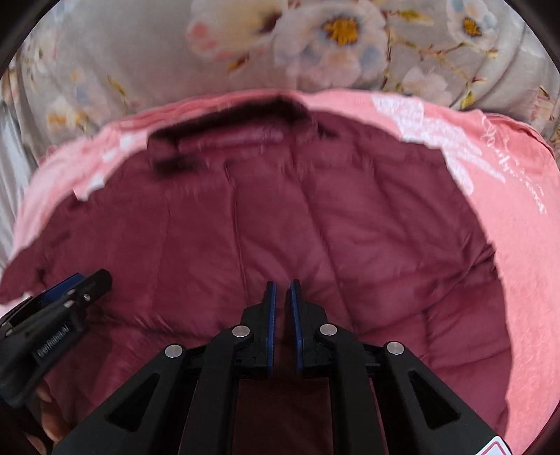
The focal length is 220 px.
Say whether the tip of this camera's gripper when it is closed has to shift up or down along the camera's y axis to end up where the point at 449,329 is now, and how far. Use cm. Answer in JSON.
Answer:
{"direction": "down", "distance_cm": 2.0}

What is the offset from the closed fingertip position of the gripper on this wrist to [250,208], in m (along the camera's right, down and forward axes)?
(-0.024, -0.056, 0.032)

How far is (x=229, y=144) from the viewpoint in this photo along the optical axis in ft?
0.817

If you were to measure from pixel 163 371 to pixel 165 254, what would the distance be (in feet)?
0.364

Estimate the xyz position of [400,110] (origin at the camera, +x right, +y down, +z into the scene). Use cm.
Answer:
(21.0, -22.0, 29.5)

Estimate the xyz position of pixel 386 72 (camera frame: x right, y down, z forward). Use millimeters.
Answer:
(214, -331, 309)

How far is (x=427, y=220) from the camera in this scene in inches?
4.88

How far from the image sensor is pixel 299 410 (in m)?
0.088

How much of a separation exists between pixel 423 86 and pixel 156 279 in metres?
0.550

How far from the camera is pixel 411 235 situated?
0.123 meters

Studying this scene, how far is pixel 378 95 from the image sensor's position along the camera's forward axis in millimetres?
327

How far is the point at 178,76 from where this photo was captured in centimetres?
30.4

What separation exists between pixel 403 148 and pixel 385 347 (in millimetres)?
172

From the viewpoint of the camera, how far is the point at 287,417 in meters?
0.086

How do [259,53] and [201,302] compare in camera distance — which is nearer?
[201,302]

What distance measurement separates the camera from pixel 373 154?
0.168 m

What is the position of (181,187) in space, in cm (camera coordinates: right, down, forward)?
(-10.2, -4.9, 20.0)

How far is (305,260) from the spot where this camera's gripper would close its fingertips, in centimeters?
2.5

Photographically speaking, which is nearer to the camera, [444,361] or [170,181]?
[444,361]

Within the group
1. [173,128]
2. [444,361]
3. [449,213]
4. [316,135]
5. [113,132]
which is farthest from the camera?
[113,132]

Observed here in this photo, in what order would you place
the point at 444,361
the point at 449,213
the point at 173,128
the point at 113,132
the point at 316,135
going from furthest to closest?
the point at 113,132, the point at 173,128, the point at 316,135, the point at 449,213, the point at 444,361

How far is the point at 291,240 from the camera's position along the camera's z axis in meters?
0.141

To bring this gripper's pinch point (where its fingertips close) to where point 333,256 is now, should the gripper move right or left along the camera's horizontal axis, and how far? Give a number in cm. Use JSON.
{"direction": "right", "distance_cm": 3.1}

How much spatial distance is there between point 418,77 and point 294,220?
17.44 inches

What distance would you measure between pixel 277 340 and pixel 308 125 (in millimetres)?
207

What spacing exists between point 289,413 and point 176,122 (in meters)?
0.332
